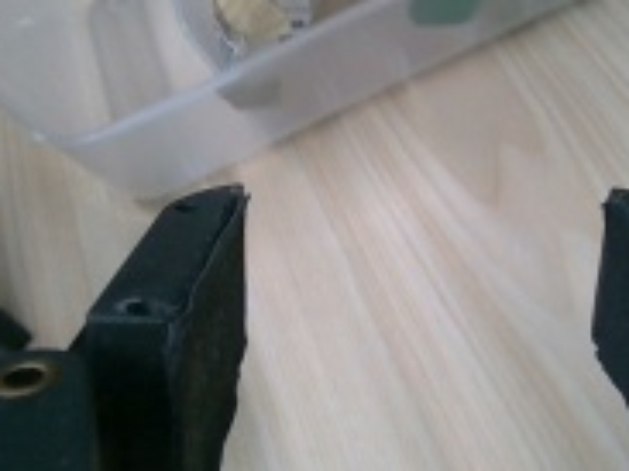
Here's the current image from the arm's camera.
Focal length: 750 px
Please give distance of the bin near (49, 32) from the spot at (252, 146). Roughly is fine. 11 centimetres
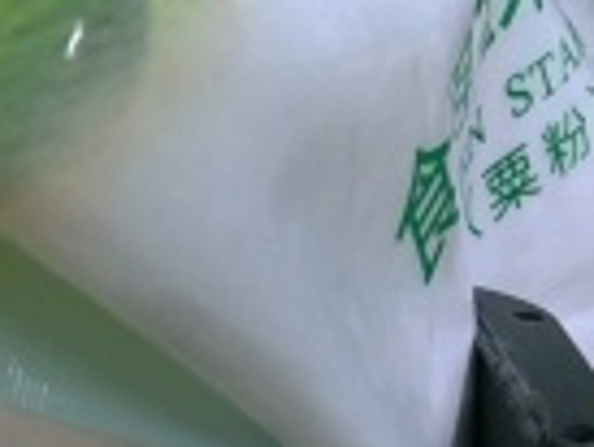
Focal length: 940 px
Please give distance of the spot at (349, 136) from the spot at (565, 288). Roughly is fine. 4 centimetres
